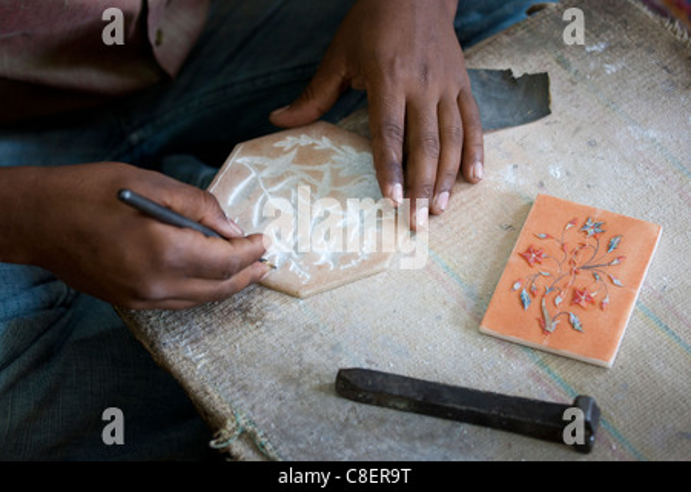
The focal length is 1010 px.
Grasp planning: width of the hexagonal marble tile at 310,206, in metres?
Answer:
0.14 m
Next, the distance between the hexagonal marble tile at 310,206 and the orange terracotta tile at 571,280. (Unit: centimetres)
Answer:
20 cm
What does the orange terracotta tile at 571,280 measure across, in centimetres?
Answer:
10 cm
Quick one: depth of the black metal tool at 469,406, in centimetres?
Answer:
63 cm
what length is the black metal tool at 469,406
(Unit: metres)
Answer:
0.17 m
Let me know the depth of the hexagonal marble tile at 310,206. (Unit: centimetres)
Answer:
75 cm
